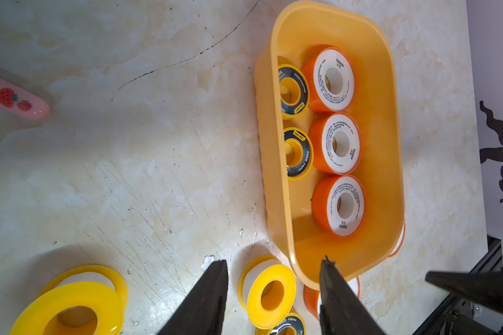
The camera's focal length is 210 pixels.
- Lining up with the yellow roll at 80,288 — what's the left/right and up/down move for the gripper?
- 123 millimeters left / 44 millimeters down.
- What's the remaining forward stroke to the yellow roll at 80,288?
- 22 millimeters.
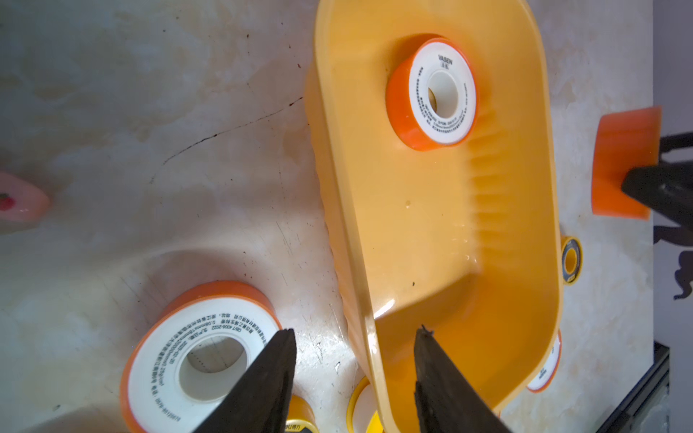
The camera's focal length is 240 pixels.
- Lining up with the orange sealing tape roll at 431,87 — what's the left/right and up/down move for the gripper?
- 62 millimeters right / 82 millimeters up.
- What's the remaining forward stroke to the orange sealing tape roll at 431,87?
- 138 millimeters.
